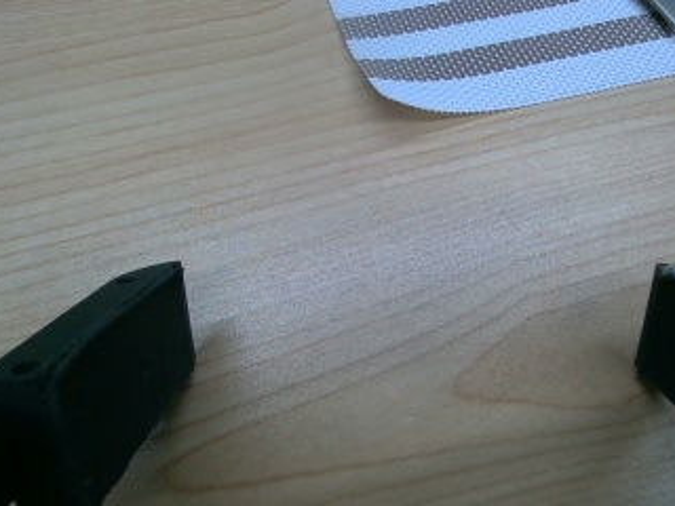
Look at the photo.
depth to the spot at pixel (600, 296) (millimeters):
100
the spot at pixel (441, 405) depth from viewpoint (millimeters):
92
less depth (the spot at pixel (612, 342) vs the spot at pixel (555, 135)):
spot at pixel (612, 342)
